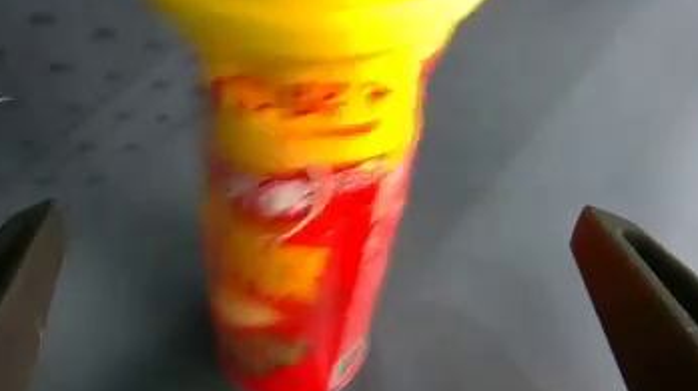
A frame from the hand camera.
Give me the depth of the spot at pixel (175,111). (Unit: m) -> 0.346
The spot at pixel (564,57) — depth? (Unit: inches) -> 16.2
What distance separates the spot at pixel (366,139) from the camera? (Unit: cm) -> 14.0
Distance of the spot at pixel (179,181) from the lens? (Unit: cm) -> 33.5
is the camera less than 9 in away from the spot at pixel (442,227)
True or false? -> False
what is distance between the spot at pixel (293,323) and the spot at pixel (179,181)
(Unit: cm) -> 16.2
